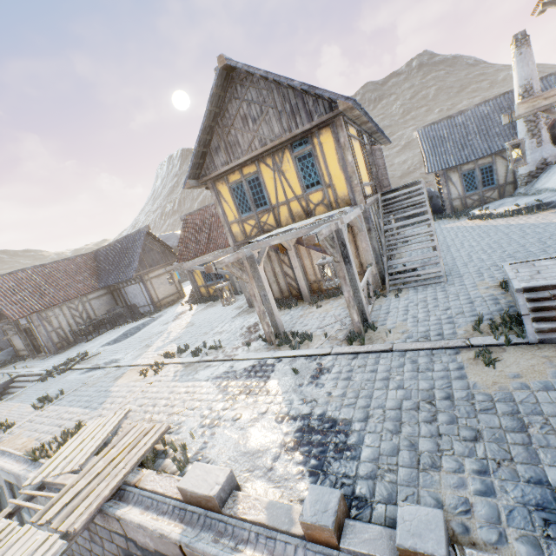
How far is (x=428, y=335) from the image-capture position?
20.3ft

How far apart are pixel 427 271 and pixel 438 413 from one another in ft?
19.4

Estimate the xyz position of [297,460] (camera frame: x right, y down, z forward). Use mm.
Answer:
(296, 2767, 4207)

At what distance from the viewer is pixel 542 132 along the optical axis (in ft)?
46.3

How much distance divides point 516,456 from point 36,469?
29.6ft

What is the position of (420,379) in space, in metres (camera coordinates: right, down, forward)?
(2.55, 1.82, 4.99)

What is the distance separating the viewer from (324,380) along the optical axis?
5875 mm

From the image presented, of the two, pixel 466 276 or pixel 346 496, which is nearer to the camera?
pixel 346 496

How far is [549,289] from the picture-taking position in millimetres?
5180

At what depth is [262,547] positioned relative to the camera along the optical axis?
10.5 ft

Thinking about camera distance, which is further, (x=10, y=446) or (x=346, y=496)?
(x=10, y=446)

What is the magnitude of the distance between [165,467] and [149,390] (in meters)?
3.70

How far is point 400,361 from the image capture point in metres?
5.65

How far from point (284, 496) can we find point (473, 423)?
2.77m

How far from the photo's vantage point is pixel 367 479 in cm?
359

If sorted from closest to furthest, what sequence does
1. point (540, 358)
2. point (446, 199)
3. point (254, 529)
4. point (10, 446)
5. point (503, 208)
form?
point (254, 529) → point (540, 358) → point (10, 446) → point (503, 208) → point (446, 199)

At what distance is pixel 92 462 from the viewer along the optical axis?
5367 mm

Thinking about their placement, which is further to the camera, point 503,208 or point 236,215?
point 503,208

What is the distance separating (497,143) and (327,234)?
16.6 metres

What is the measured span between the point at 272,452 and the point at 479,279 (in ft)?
24.3

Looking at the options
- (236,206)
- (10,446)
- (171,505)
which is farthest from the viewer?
(236,206)

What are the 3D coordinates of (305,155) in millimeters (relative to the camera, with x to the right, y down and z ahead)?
(960, -4311, 9750)

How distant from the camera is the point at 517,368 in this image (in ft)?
14.7
